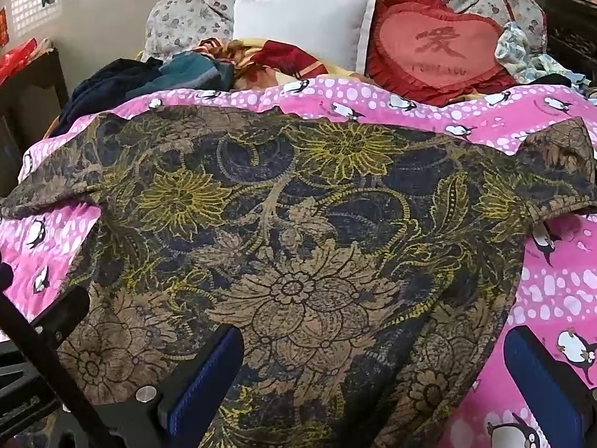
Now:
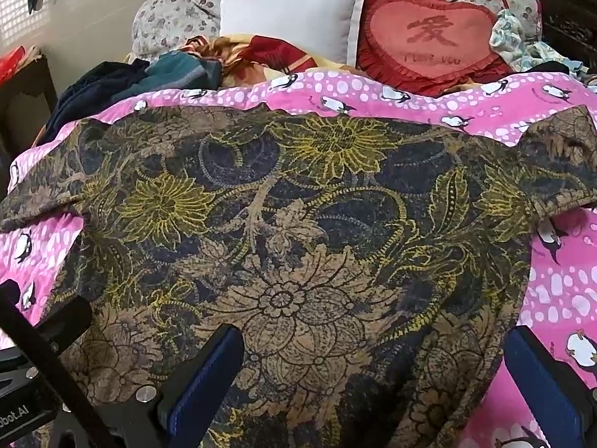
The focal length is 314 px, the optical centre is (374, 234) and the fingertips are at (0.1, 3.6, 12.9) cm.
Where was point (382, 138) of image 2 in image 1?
[390, 143]
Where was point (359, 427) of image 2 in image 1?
[362, 403]
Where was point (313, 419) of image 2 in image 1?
[319, 397]
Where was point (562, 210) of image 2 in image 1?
[555, 214]
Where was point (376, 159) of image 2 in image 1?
[384, 163]
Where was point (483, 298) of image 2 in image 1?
[479, 293]
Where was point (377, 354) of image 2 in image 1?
[380, 337]
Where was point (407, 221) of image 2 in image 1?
[410, 221]
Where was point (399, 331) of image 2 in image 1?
[400, 316]
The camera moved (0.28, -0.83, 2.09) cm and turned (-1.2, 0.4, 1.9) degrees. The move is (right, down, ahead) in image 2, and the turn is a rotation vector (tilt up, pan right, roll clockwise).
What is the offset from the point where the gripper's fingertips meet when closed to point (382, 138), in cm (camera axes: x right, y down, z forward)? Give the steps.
In image 1: (390, 143)
Lens distortion: small
Without the rotation = (390, 143) rotated by (1.2, -0.4, -1.9) degrees = (385, 135)
Shift in x = 385 - 382 = 3 px, too small to triangulate
Depth ≈ 27.5 cm
Right of the camera ≈ 0.8 cm
Down from the camera ≈ -8.7 cm
Offset = (right, down, depth) - fingertips = (0.8, -8.7, 27.5) - (0.1, 3.6, 12.9) = (0.7, -12.3, 14.6) cm
Between the fingers? no
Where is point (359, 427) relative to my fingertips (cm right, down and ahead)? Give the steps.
In image 1: (362, 403)
Lens distortion: too large to triangulate
Depth ≈ 14.5 cm
Right of the camera ≈ -0.8 cm
Down from the camera ≈ 10.3 cm
Offset = (right, down, depth) - fingertips = (-0.8, 10.3, 14.5) - (0.1, 3.6, 12.9) = (-0.9, 6.7, 1.6) cm
Between the fingers? no
